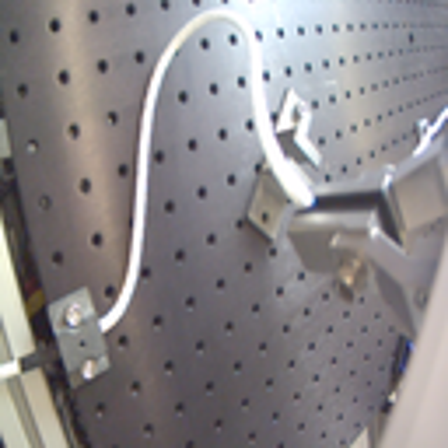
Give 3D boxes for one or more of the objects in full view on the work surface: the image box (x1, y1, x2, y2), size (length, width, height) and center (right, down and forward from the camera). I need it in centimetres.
metal bracket: [49, 287, 108, 388]; [3.7, 2.6, 2.0]; [-8.2, 4.8, 19.1] cm

